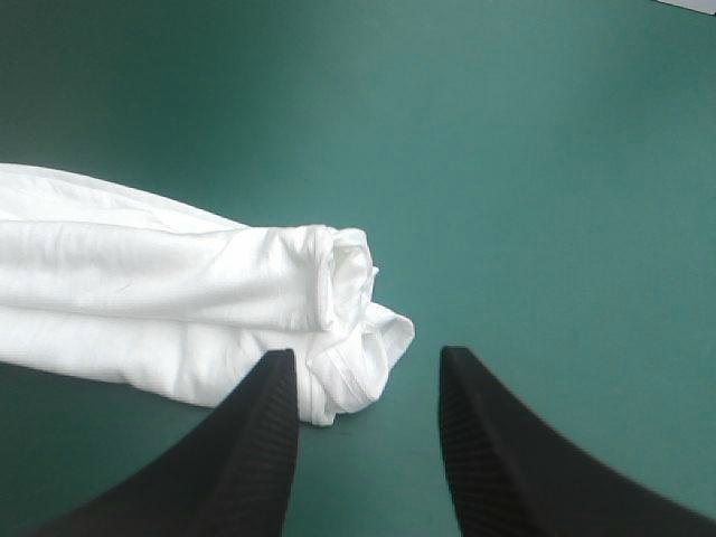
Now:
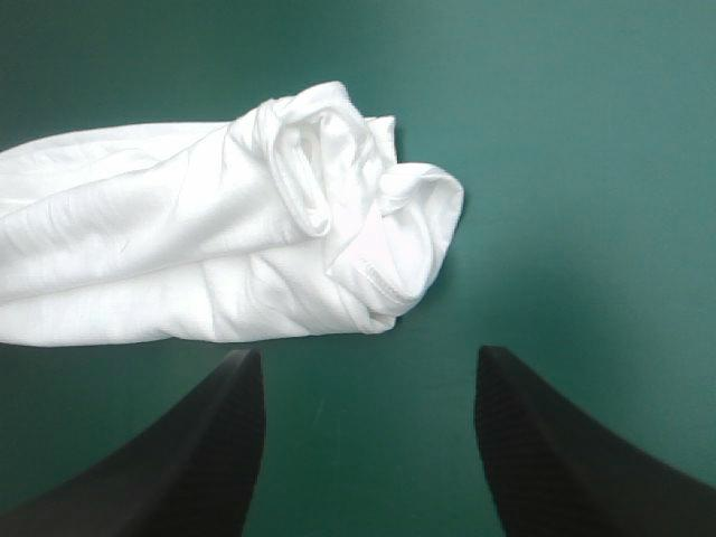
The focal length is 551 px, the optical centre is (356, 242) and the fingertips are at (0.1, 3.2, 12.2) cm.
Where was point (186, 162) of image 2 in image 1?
[224, 241]
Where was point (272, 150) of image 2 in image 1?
[324, 260]
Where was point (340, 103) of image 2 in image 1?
[366, 246]
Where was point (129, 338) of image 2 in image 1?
[79, 371]
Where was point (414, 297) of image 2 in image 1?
[375, 399]
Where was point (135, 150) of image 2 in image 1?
[148, 213]
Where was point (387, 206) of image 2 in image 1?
[363, 328]
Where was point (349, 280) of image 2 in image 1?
[325, 373]
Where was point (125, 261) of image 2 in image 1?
[119, 300]
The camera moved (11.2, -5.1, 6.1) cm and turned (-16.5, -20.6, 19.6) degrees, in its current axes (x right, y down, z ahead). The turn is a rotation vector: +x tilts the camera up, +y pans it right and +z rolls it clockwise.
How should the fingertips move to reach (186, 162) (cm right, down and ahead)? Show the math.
Same point in image 1: (224, 241)
Lens distortion: small
With the camera's turn undone = (224, 241) rotated by (16.5, 20.6, -19.6) degrees = (401, 92)
Shift in x = 401 - 186 = 215 px
Pixels from centre = 401 - 356 = 45 px
Depth = (focal length × move right - pixels from centre × move ahead) / shift = (551 × 11.2 - 45 × 6.1) / 215 = (6171.2 - 274.5) / 215 = 5896.7 / 215 = 27.4 cm
Right of the camera = (x - centre x) × depth / focal length = (186 - 356) × 27.4 / 551 = -8.5 cm
Down from the camera = (y - centre y) × depth / focal length = (162 - 242) × 27.4 / 551 = -4.0 cm
From the fingertips = (right, down, depth) - fingertips = (-8.5, -4.0, 27.4) - (0.1, 3.2, 12.2) = (-8.6, -7.2, 15.2) cm
Between the fingers? no
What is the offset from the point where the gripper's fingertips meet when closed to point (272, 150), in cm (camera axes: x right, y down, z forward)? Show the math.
Same point in image 1: (324, 260)
Lens distortion: small
With the camera's turn undone = (324, 260) rotated by (16.5, 20.6, -19.6) degrees = (507, 71)
Shift in x = 507 - 272 = 235 px
Pixels from centre = 507 - 356 = 151 px
Depth = (focal length × move right - pixels from centre × move ahead) / shift = (551 × 11.2 - 151 × 6.1) / 235 = (6171.2 - 921.1) / 235 = 5250.1 / 235 = 22.3 cm
Right of the camera = (x - centre x) × depth / focal length = (272 - 356) × 22.3 / 551 = -3.4 cm
Down from the camera = (y - centre y) × depth / focal length = (150 - 242) × 22.3 / 551 = -3.7 cm
From the fingertips = (right, down, depth) - fingertips = (-3.4, -3.7, 22.3) - (0.1, 3.2, 12.2) = (-3.5, -6.9, 10.1) cm
Between the fingers? no
